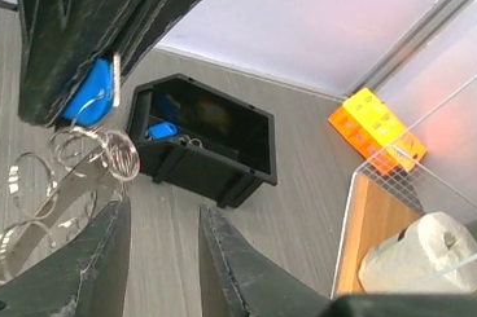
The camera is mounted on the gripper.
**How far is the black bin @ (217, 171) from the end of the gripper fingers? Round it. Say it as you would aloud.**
Eighteen inches.

